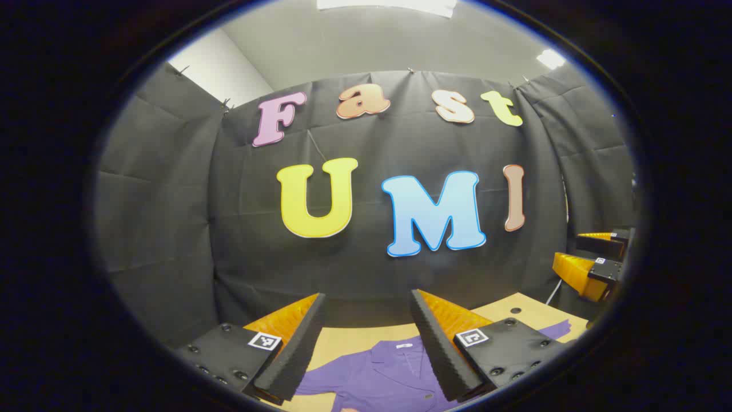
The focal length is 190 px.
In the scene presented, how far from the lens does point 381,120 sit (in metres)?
0.770

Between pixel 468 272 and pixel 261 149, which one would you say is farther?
pixel 261 149

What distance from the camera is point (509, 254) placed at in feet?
2.171

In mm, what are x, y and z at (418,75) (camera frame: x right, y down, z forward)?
(322, -944, 794)

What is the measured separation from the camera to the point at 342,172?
2.530 feet

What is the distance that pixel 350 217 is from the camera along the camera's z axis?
2.426 feet

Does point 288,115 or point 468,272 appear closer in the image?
point 468,272

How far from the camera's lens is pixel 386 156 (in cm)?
74.4

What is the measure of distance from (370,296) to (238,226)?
756 millimetres

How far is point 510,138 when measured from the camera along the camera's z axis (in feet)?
2.276

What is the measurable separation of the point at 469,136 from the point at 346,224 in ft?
2.390

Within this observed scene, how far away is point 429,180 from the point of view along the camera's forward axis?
70.7 centimetres

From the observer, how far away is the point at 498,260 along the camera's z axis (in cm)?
66.3

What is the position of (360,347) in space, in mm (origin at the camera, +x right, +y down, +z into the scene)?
(-21, 608, 519)

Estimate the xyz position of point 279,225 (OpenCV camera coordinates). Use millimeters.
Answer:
(-394, 80, 763)

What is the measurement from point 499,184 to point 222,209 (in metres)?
1.448

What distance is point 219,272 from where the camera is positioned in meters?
0.760

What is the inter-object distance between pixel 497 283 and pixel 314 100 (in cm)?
147.7

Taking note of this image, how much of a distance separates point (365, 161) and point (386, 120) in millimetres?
261

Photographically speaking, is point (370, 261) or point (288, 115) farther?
point (288, 115)

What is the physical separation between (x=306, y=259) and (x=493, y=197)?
88.8 cm
